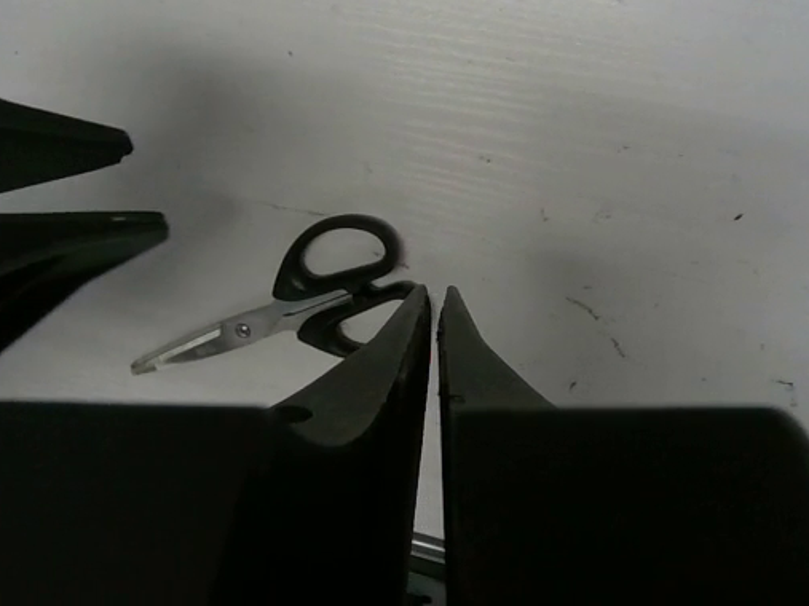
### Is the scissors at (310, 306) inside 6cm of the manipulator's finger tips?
no

